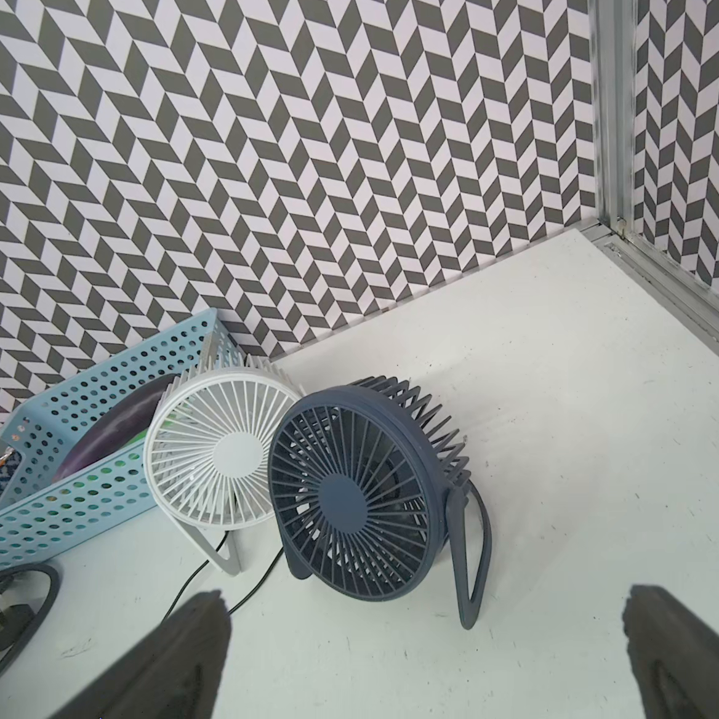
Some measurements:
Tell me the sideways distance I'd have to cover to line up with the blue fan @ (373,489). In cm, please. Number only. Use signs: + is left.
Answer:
1.9
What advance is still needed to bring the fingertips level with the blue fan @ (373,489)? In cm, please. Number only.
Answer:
12.3
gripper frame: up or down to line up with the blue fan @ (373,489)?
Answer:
down
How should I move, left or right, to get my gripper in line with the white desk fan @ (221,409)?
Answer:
left
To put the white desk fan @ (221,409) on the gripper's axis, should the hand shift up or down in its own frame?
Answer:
down
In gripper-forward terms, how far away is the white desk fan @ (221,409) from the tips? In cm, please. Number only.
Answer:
20.9
